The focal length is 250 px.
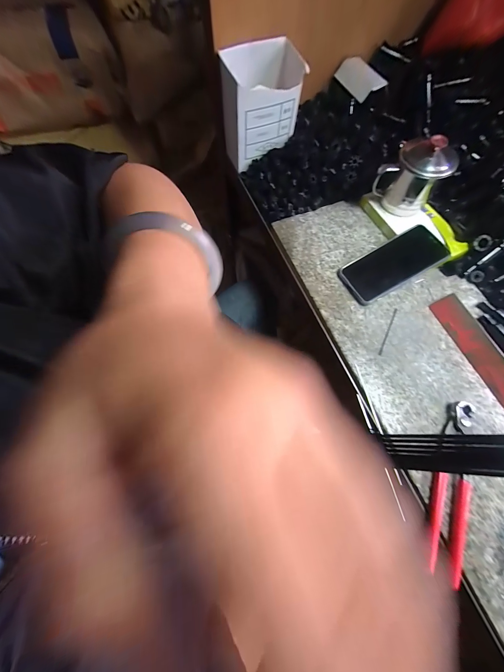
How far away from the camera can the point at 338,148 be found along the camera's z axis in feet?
1.474

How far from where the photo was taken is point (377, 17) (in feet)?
1.433

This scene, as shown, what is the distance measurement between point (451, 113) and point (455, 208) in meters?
0.178

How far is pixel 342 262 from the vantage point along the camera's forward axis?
42.6 cm

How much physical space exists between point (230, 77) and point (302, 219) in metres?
0.227

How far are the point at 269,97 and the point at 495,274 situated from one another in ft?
1.519

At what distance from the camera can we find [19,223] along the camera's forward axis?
16.7 cm

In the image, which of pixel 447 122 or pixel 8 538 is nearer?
pixel 8 538

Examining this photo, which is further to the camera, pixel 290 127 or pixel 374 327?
pixel 290 127

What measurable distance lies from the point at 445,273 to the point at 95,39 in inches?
37.02

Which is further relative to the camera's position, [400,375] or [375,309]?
[375,309]

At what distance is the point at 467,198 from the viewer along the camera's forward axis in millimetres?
424

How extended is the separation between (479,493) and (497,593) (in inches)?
3.71

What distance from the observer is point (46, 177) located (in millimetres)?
174

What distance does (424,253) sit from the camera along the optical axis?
394 millimetres

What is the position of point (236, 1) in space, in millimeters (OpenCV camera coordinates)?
(-23, -492, 368)

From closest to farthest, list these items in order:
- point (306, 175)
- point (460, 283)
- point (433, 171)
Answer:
point (433, 171)
point (460, 283)
point (306, 175)

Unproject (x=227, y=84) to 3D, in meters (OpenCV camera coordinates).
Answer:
(-0.037, -0.384, 0.382)

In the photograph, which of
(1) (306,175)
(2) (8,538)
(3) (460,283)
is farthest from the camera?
(1) (306,175)

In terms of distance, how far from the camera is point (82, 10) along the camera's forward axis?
60.9 centimetres

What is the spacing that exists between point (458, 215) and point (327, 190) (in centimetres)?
22.6

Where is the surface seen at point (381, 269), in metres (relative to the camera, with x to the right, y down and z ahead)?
(0.208, -0.106, 0.400)

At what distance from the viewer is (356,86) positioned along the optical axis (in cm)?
46.2
